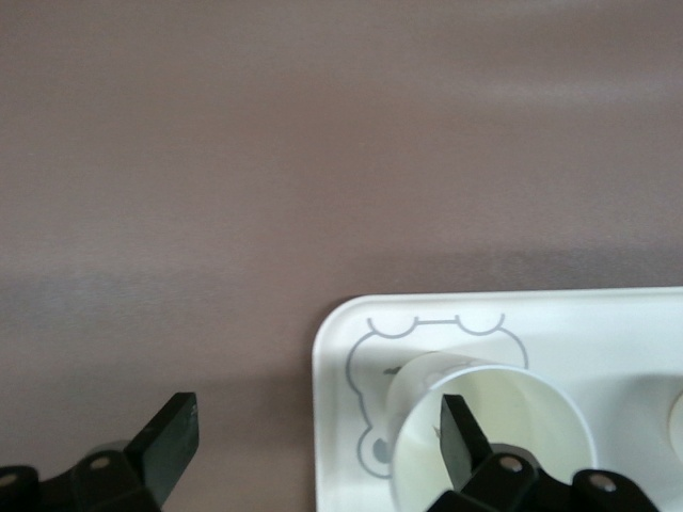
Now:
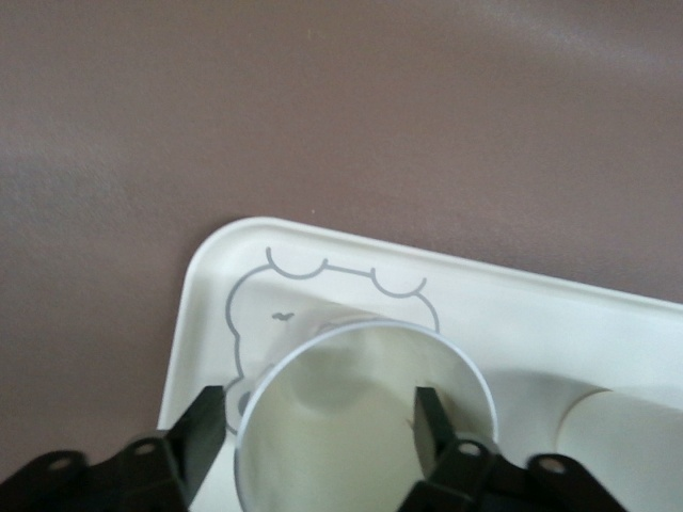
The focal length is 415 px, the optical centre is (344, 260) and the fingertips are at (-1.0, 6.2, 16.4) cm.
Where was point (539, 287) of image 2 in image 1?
[609, 298]
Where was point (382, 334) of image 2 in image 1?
[479, 375]
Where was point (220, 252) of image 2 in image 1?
[333, 330]
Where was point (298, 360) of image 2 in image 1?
[422, 408]
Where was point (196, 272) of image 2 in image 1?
[320, 352]
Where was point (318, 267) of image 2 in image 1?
[412, 324]
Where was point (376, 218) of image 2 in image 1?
[449, 273]
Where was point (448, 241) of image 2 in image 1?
[515, 277]
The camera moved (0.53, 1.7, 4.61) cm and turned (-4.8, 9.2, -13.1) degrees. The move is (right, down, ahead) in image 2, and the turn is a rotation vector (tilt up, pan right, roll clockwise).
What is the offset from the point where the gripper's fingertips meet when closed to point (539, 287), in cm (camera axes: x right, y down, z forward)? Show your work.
Same point in image 1: (609, 298)
Lens distortion: small
Corrected for the turn = (609, 298) rotated by (4.8, -9.2, 13.1) degrees = (512, 308)
Parallax in x = 512 - 539 = -27 px
Pixels from centre = 512 - 344 = 168 px
Depth = (focal length × move right - pixels from centre × move ahead) / parallax = (415 × 0.53 - 168 × 4.61) / (-27) = (219.95 - 774.48) / (-27) = -554.53 / (-27) = 20.5 cm
Right of the camera = (x - centre x) × depth / focal length = (539 - 344) × 20.5 / 415 = 9.6 cm
Down from the camera = (y - centre y) × depth / focal length = (287 - 260) × 20.5 / 415 = 1.3 cm
Offset = (right, down, depth) - fingertips = (9.6, 1.3, 20.5) - (-1.0, 6.2, 16.4) = (10.6, -4.9, 4.1) cm
Would closing now pinch that exact spot? no
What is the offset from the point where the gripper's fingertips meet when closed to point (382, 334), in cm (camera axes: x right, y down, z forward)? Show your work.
Same point in image 1: (479, 375)
Lens distortion: small, but the point shifts too little to triangulate reliably
Depth ≈ 18.5 cm
Right of the camera = (x - centre x) × depth / focal length = (382 - 344) × 18.5 / 415 = 1.7 cm
Down from the camera = (y - centre y) × depth / focal length = (334 - 260) × 18.5 / 415 = 3.3 cm
Offset = (right, down, depth) - fingertips = (1.7, 3.3, 18.5) - (-1.0, 6.2, 16.4) = (2.7, -2.9, 2.1) cm
Would closing now pinch that exact spot? no
